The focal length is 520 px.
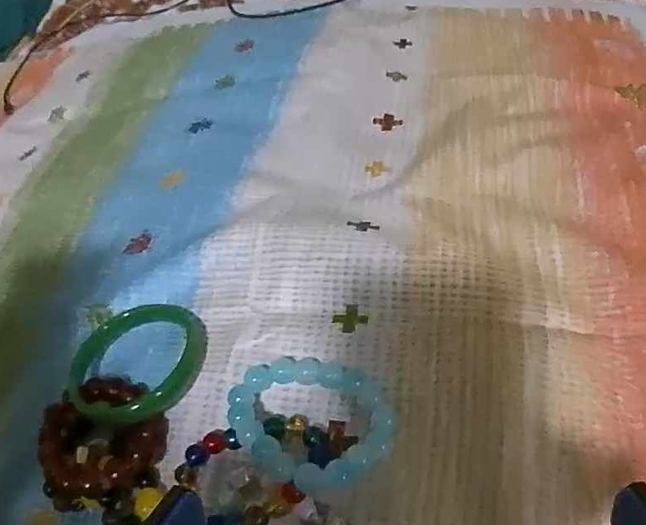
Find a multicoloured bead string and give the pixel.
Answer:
[244,507]

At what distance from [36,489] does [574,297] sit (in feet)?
0.929

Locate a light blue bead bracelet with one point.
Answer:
(312, 427)

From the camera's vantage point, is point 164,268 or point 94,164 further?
point 94,164

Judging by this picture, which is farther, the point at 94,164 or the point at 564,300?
the point at 94,164

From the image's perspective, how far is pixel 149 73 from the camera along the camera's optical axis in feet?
1.528

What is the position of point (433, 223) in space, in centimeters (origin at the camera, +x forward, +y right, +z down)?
(26.4, 5.7, -2.1)

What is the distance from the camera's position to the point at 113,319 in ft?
0.871

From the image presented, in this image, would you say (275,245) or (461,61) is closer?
(275,245)

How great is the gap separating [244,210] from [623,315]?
0.213 metres

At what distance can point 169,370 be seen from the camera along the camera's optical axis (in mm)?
240

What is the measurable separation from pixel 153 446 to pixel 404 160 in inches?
8.36

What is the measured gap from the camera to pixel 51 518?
20.1 centimetres

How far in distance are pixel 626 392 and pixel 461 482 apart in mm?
84

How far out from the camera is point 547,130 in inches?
12.15

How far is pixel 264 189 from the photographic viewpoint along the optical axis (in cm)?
31.1

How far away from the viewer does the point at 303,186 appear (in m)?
0.307

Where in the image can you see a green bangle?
(141, 365)

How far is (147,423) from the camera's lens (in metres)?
0.216

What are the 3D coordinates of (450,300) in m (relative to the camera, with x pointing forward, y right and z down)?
(0.231, 0.058, 0.017)
